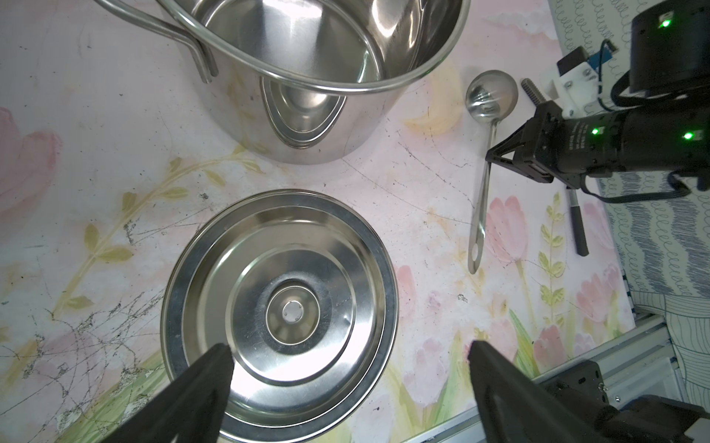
> How far from the camera would you say the pot located at [229, 127] is (cm)?
Around 26.8 cm.
> Is the spot at [258, 130] in excess of 32 cm from the lens? Answer yes or no.
No.
> Estimate how far the pot located at [229, 127] lies from the spot at [416, 149] in the physical scene. Answer in cm.
Around 25.2 cm.
> Between the spot at [151, 330] and the spot at [416, 149], how much farther out is the latter (cm)?
Around 12.0 cm.
